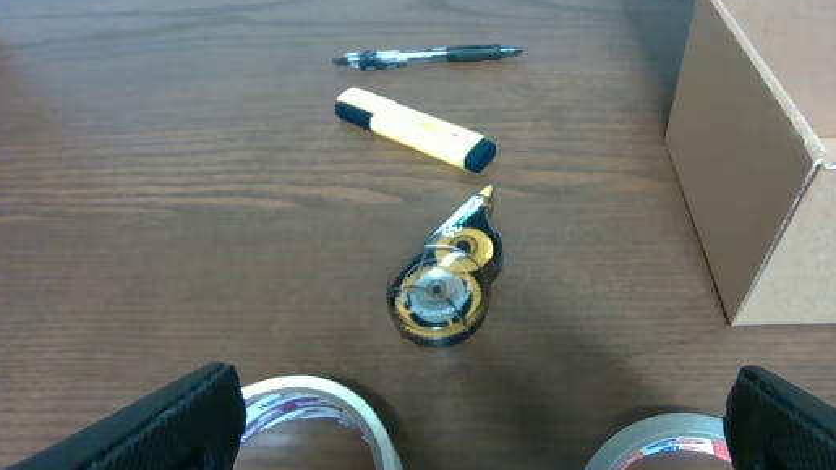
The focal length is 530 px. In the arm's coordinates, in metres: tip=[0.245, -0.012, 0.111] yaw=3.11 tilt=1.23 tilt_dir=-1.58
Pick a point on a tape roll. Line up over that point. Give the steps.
Tape roll: pixel (668, 433)
Going straight down, the gripper lands: below the image
Gap right in the image: about 0.068 m
Gap up in the image: about 0.037 m
Image right, in the arm's axes = (cos(yaw), sin(yaw)) = (cos(3.11), sin(3.11)) = (-1.000, 0.032)
Image up, in the arm's axes = (-sin(yaw), cos(yaw)) = (-0.032, -1.000)
Move = gap right * image right + gap up * image up = 0.068 * (-1.000, 0.032) + 0.037 * (-0.032, -1.000) = (-0.069, -0.035) m
New position = tip + move = (0.245, -0.012) + (-0.069, -0.035) = (0.176, -0.047) m
Distance to move = sqrt((-0.069)^2 + (-0.035)^2) = 0.077 m
Lined up to begin with (within 0.02 m)? 0.077 >= 0.02, so no
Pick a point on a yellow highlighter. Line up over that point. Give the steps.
Yellow highlighter: pixel (456, 145)
Going straight down, the gripper lands: below the image
Gap right in the image: about -0.021 m
Gap up in the image: about 0.205 m
Image right, in the arm's axes = (cos(yaw), sin(yaw)) = (cos(3.11), sin(3.11)) = (-1.000, 0.032)
Image up, in the arm's axes = (-sin(yaw), cos(yaw)) = (-0.032, -1.000)
Move = gap right * image right + gap up * image up = -0.021 * (-1.000, 0.032) + 0.205 * (-0.032, -1.000) = (0.014, -0.206) m
New position = tip + move = (0.245, -0.012) + (0.014, -0.206) = (0.259, -0.218) m
Distance to move = sqrt(0.014^2 + (-0.206)^2) = 0.206 m
Lined up to begin with (within 0.02 m)? 0.206 >= 0.02, so no
